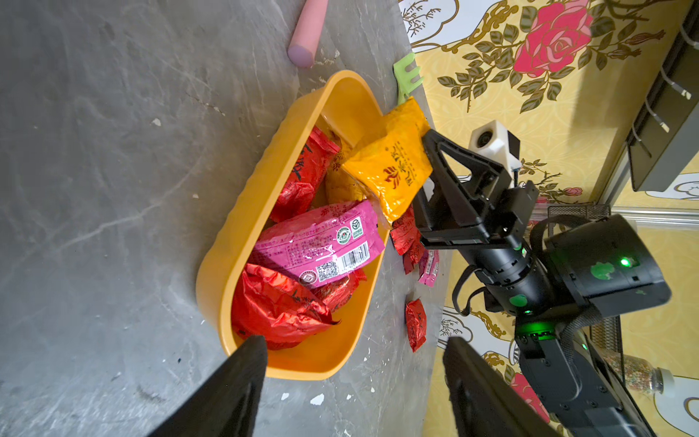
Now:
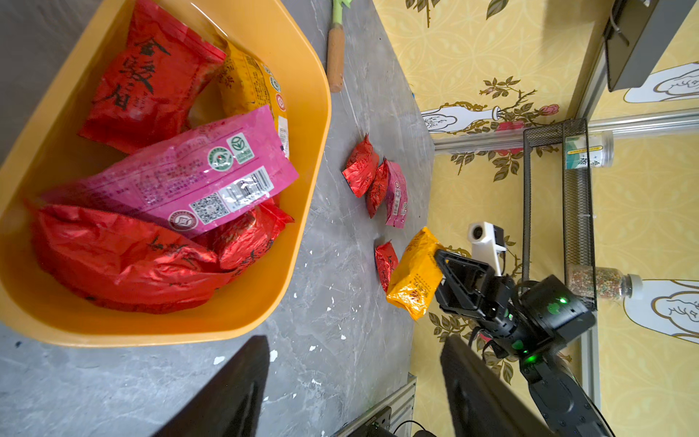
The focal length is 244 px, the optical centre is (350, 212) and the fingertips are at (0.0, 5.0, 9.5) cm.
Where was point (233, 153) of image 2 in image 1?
[351, 231]
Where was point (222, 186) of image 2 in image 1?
[340, 255]
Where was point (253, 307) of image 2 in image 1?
[330, 355]
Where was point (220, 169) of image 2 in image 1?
[342, 243]
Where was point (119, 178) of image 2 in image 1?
[279, 244]
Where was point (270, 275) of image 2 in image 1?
[345, 327]
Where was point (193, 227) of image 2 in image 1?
[312, 283]
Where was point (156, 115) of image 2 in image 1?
[297, 195]
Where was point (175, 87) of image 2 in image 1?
[312, 176]
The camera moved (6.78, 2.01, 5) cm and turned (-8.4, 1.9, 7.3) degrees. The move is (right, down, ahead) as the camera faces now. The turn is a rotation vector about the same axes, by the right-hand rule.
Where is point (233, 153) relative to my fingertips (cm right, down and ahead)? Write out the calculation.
Match in image 1: (351, 231)
Lens distortion: small
Without the rotation = (351, 231) rotated by (8.4, -1.9, -7.3) degrees = (343, 195)
Parallax in x = 343 - 233 = 110 px
Pixels from centre = 343 - 350 = -7 px
Depth = (focal length · move right - pixels from centre · move ahead) / parallax = (244 · 6.78 - (-7) · 5) / 110 = (1654.32 - (-35)) / 110 = 1689.32 / 110 = 15.4 cm
Right of the camera ≈ -7.4 cm
Down from the camera ≈ -3.5 cm
From the fingertips = (right, down, depth) - fingertips = (-7.4, -3.5, 15.4) - (0.0, 5.0, 9.5) = (-7.4, -8.5, 5.9) cm
Between the fingers? no
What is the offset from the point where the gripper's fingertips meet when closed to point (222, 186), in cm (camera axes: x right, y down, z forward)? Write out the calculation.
Match in image 1: (340, 255)
Lens distortion: small
Without the rotation = (340, 255) rotated by (8.4, -1.9, -7.3) degrees = (335, 220)
Parallax in x = 335 - 222 = 113 px
Pixels from centre = 335 - 350 = -15 px
Depth = (focal length · move right - pixels from centre · move ahead) / parallax = (244 · 6.78 - (-15) · 5) / 113 = (1654.32 - (-75)) / 113 = 1729.32 / 113 = 15.3 cm
Right of the camera = (x - centre x) · depth / focal length = (222 - 350) · 15.3 / 244 = -8.0 cm
Down from the camera = (y - centre y) · depth / focal length = (186 - 212) · 15.3 / 244 = -1.6 cm
From the fingertips = (right, down, depth) - fingertips = (-8.0, -1.6, 15.3) - (0.0, 5.0, 9.5) = (-8.0, -6.6, 5.8) cm
Between the fingers? no
